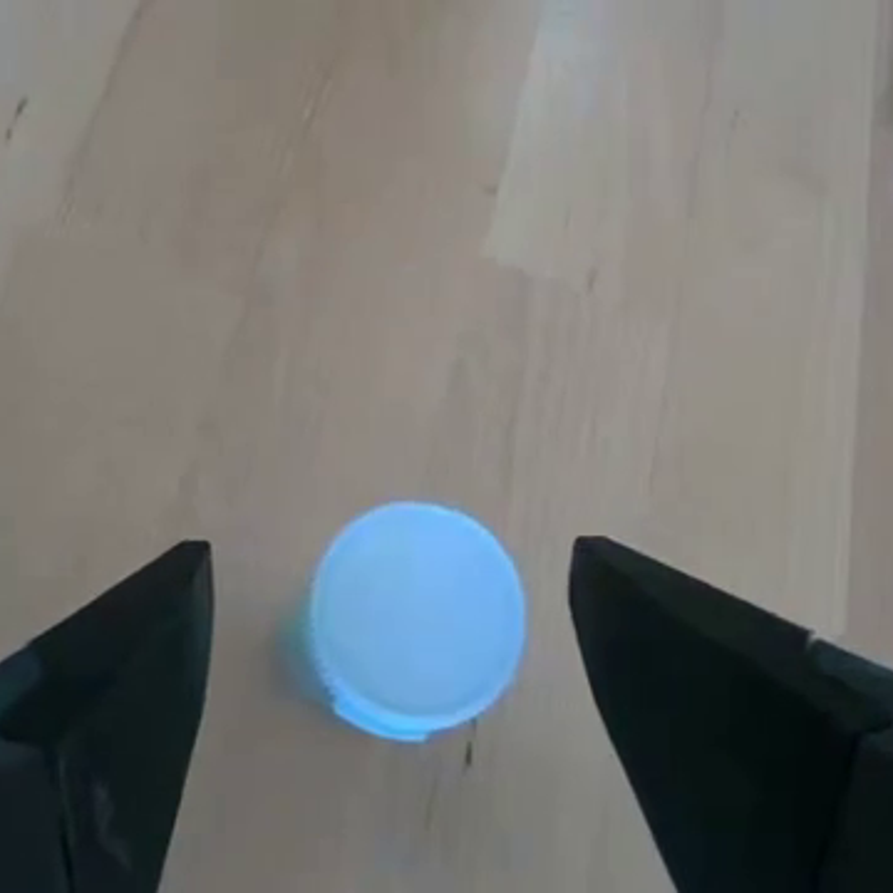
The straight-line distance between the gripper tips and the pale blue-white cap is 0.018 m.
